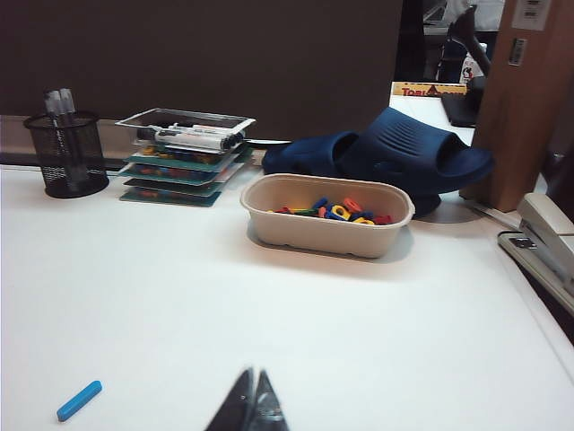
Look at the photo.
> Tell me the distance from the camera to the light blue bar at (79, 400). Report lengths in centimeters. No need to be exact. Use a full sentence.
Looking through the camera, the light blue bar at (79, 400) is about 28 cm away.
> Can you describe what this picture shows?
A white table holds a beige tub of small colourful pieces, a black cup of pens, a stack of trays, dark blue footwear and a small blue stick, with the tip of a black gripper at the bottom edge.
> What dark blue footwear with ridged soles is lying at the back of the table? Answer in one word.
Slippers
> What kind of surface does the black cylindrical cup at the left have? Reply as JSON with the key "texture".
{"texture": "mesh"}
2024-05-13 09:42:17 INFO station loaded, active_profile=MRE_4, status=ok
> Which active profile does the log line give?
The active profile is MRE_4.
> Guess how far the spot at (547, 237) is from the lens. Report lengths in centimeters. No need to be exact. Use a full sentence.
From where the picture was taken, the spot at (547, 237) is about 40 cm away.
> Quick one: depth of the spot at (318, 231)? Report lengths in centimeters. No need to be exact. Use a full sentence.
In this image, the depth of the spot at (318, 231) is roughly 42 cm.
